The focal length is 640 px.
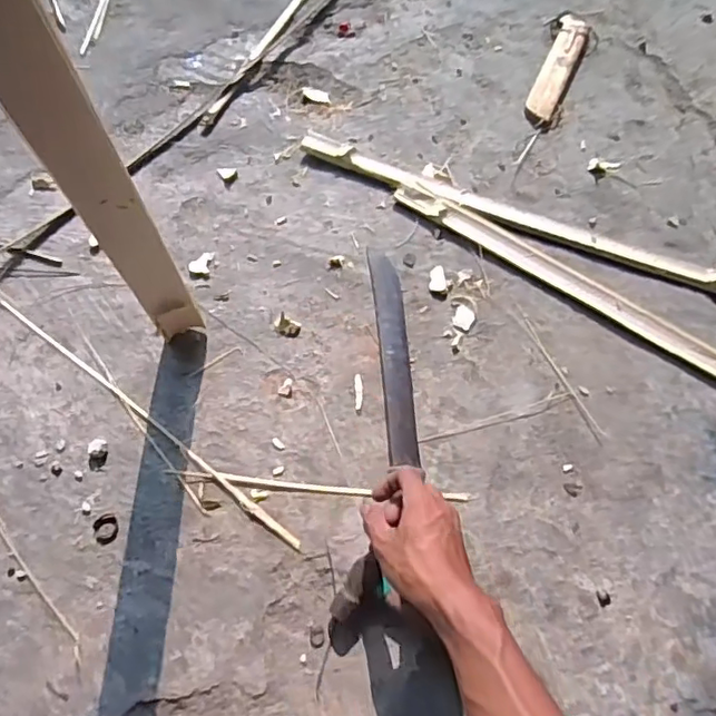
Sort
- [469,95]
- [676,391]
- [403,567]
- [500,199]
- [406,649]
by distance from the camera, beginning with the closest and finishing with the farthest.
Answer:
[403,567] < [406,649] < [676,391] < [500,199] < [469,95]

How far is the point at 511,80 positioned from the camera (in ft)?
3.327

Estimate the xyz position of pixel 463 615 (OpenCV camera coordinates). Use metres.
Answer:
(0.073, 0.182, 0.470)

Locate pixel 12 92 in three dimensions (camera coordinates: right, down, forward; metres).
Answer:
(-0.206, -0.158, 0.356)

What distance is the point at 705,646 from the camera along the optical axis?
2.159 ft

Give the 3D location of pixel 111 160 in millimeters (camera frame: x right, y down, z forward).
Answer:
(-178, -142, 438)

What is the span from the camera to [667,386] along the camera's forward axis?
785mm

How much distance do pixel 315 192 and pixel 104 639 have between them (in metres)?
0.582

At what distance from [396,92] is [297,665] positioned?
795 millimetres

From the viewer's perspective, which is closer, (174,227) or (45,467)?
(45,467)

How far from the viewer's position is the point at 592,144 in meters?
0.968

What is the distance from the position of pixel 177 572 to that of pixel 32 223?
47.0 cm

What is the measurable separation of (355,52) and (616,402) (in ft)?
2.176

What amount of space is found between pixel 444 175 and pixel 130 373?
0.505 m

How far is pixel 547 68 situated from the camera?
40.26 inches

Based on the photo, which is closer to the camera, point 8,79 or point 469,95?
point 8,79

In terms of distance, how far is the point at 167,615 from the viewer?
59.5cm

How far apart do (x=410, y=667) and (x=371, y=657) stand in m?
0.036

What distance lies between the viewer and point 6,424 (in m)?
0.645

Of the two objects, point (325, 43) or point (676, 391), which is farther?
point (325, 43)

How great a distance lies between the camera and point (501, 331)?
78.9 centimetres

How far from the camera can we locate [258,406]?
701 mm

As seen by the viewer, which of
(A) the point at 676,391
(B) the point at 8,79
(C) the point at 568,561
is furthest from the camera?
(A) the point at 676,391
